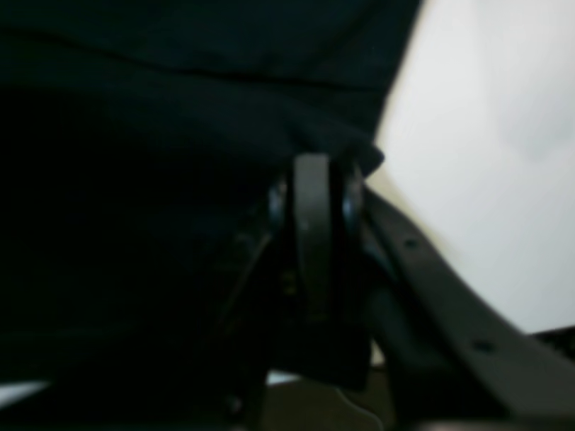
can see the black cloth: yes
distance camera to the surface at (549, 234): 7.5 inches
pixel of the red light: no red light in this image
